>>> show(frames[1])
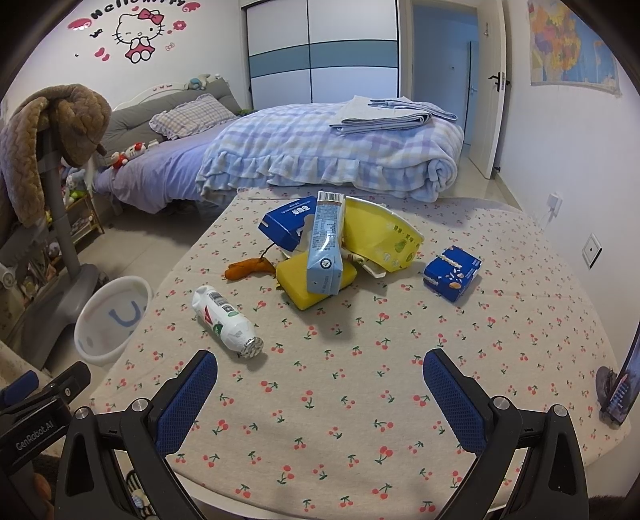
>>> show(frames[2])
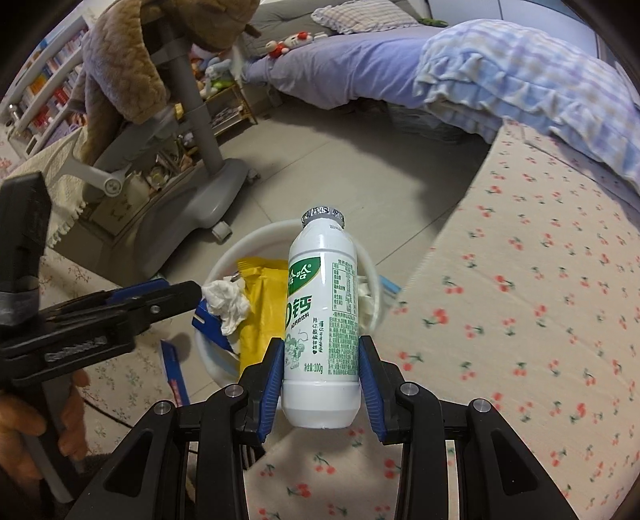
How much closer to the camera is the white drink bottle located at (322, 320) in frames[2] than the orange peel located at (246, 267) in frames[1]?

0.233 m

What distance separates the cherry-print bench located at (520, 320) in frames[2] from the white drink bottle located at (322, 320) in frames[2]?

0.149 m

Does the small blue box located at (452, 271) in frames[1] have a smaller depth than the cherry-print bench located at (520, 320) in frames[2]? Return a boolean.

false

